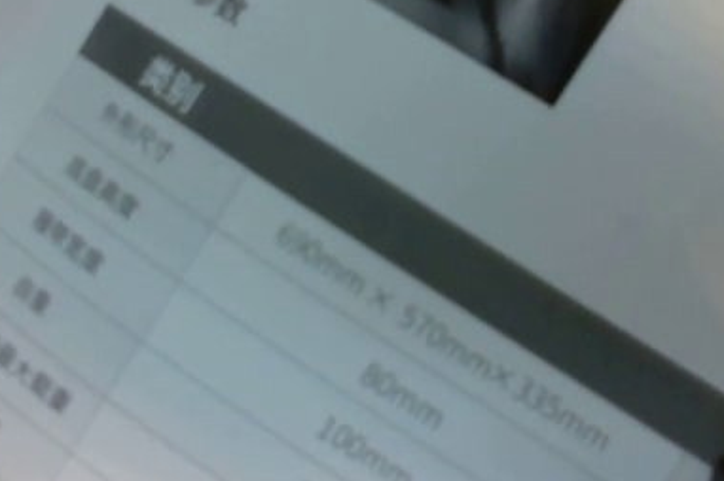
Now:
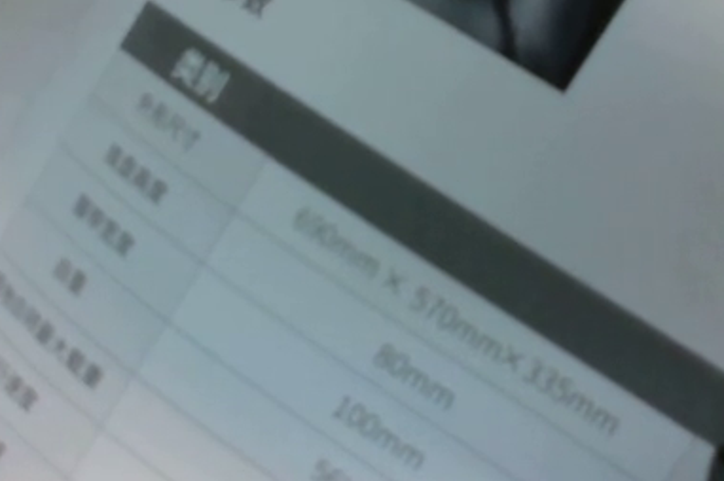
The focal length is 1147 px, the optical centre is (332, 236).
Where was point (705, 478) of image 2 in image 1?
moved
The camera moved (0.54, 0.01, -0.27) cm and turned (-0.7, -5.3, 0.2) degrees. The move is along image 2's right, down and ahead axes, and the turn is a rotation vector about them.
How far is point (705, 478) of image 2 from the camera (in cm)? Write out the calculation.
In image 1: it moved, so can't triangulate
Depth ≈ 12.0 cm
